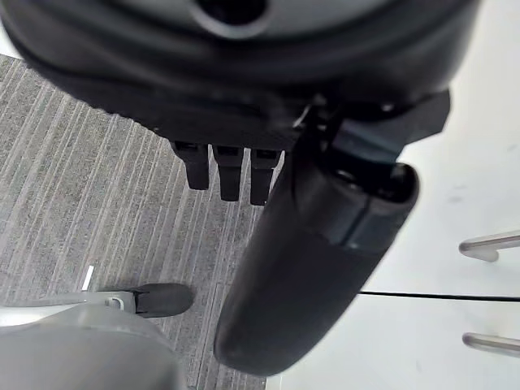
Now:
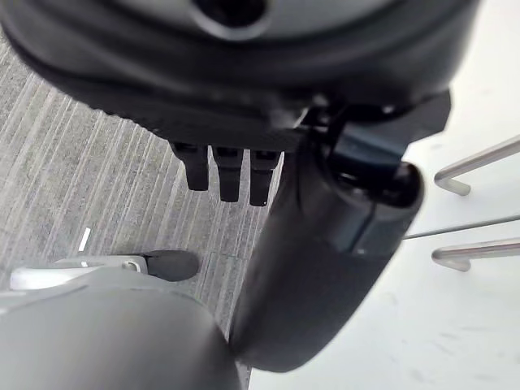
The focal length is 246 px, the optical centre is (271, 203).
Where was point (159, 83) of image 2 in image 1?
on the gripper
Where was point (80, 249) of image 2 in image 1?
[84, 287]
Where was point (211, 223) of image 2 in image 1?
[216, 253]
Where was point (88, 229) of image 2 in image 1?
[91, 267]
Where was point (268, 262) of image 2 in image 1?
on the gripper
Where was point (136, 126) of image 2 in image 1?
[137, 158]
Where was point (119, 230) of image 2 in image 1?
[122, 266]
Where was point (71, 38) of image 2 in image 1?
on the gripper
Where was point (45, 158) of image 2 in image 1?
[46, 196]
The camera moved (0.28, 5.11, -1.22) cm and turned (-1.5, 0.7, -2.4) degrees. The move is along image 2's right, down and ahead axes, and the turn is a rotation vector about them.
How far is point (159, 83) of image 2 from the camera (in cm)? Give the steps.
Match in image 1: it moves with the camera, so can't triangulate
Depth ≈ 4.5 cm
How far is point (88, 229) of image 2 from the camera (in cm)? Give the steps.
Match in image 1: (91, 267)
Lens distortion: small
Corrected for the turn = (91, 267) rotated by (1.5, -0.7, 2.4) degrees = (85, 253)
Parallax in y = 253 − 229 = 24 px
Pixels from centre = 253 − 203 = 50 px
Depth = (focal length × move down − pixels from centre × move ahead) / parallax = (246 × 5.11 − 50 × (-1.22)) / 24 = (1257.06 − (-61)) / 24 = 1318.06 / 24 = 54.9 cm
